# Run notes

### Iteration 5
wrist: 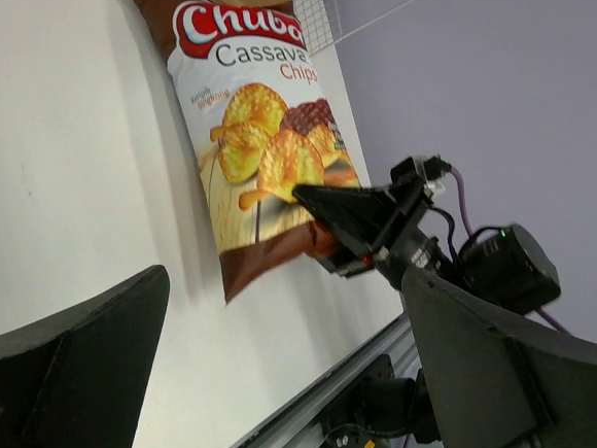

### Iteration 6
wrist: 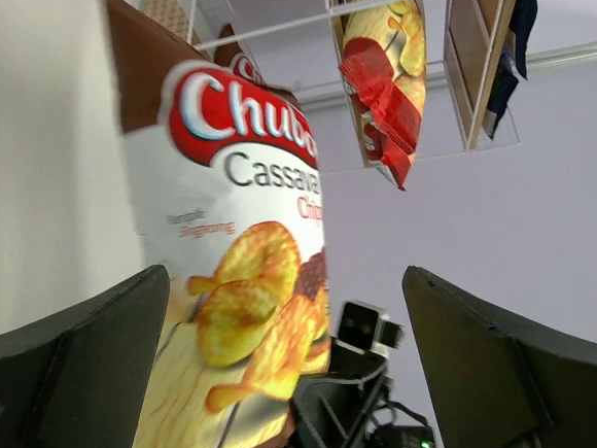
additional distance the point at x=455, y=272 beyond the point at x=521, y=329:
0.74 m
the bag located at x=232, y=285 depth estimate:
0.20 m
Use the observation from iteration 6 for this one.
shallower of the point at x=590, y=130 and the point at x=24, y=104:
the point at x=24, y=104
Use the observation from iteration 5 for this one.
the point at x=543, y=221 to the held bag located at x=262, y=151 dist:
0.55 m
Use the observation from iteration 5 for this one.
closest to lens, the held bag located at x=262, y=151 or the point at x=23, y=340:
the point at x=23, y=340
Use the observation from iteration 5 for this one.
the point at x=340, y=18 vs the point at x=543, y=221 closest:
the point at x=543, y=221
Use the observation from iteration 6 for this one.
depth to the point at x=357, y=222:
0.91 m
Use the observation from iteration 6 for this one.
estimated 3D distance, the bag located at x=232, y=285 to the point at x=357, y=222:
0.73 m
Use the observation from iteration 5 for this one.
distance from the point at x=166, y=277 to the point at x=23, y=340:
0.07 m
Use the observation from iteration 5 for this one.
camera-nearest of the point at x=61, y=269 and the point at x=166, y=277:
the point at x=166, y=277
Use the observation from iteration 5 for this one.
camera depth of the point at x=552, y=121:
0.64 m
